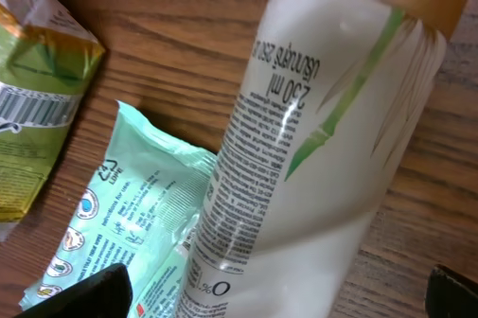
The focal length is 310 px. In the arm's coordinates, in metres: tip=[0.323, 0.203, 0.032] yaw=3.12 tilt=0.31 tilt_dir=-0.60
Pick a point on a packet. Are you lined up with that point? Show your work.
Packet: pixel (38, 51)
Where the gripper would land: (300, 226)
Gap right in the picture: about -0.095 m
Gap up in the picture: about 0.070 m
Picture right, in the arm's axes = (cos(yaw), sin(yaw)) = (cos(3.12), sin(3.12)) = (-1.000, 0.022)
Picture up, in the arm's axes = (-sin(yaw), cos(yaw)) = (-0.022, -1.000)
Move = gap right * picture right + gap up * picture up = -0.095 * (-1.000, 0.022) + 0.070 * (-0.022, -1.000) = (0.093, -0.072) m
Target = tip + move = (0.323, 0.203) + (0.093, -0.072) = (0.416, 0.131) m
Length of the move = sqrt(0.093^2 + (-0.072)^2) = 0.118 m
Lined up (within 0.02 m)? 0.118 >= 0.02, so no
